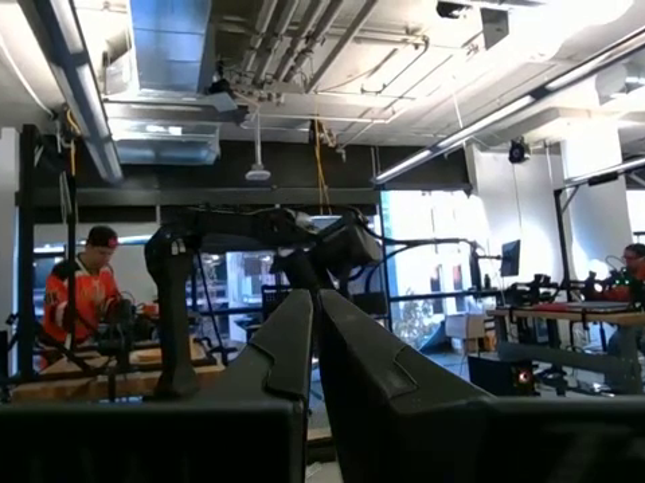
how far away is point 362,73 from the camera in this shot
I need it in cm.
Approx. 409.0 cm.
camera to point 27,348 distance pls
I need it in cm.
Approx. 199.2 cm.
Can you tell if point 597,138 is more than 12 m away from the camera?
No.
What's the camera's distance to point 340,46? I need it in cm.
Approx. 357.9 cm.
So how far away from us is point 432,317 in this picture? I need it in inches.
Approx. 220.4 in.
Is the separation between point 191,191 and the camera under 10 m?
Yes.
